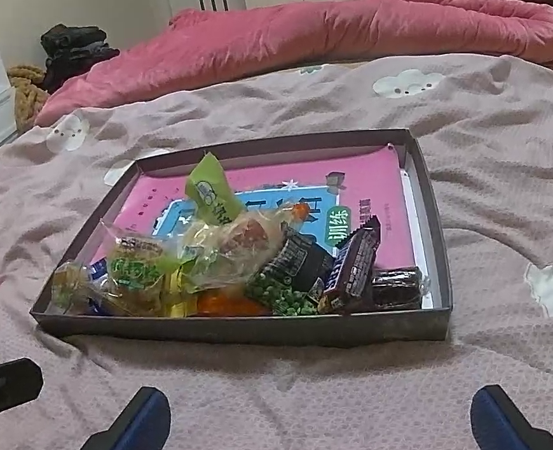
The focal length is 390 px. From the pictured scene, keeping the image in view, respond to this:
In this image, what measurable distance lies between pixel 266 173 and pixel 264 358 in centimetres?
21.3

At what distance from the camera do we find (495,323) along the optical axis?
0.644 ft

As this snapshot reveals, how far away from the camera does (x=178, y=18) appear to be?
1397 millimetres

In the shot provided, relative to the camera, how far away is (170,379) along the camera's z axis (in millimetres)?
223

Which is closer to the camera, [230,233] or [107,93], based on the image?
[230,233]

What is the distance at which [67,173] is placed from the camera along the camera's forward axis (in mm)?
501

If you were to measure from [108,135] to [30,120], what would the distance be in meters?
1.218

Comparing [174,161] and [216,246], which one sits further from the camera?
[174,161]

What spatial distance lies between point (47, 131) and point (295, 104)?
475mm

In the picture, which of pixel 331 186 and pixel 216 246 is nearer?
pixel 216 246

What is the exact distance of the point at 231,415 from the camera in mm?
197

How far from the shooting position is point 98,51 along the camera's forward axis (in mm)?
1956

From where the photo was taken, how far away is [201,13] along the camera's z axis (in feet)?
4.425

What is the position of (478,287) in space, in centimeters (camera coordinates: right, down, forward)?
(13.1, 3.8, 22.7)

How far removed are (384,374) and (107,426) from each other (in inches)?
6.80

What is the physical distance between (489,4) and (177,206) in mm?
852

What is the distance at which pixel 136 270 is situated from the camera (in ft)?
0.806

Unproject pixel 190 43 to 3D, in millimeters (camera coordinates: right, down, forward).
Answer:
(-206, -423, 824)

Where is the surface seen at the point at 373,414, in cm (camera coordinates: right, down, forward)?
(4.9, 9.7, 17.9)

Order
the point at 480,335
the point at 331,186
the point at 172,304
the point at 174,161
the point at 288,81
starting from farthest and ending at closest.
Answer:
1. the point at 288,81
2. the point at 174,161
3. the point at 331,186
4. the point at 172,304
5. the point at 480,335

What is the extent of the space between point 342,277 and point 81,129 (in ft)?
1.951

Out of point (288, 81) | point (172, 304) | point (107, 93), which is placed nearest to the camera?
point (172, 304)

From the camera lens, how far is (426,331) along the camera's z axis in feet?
0.649
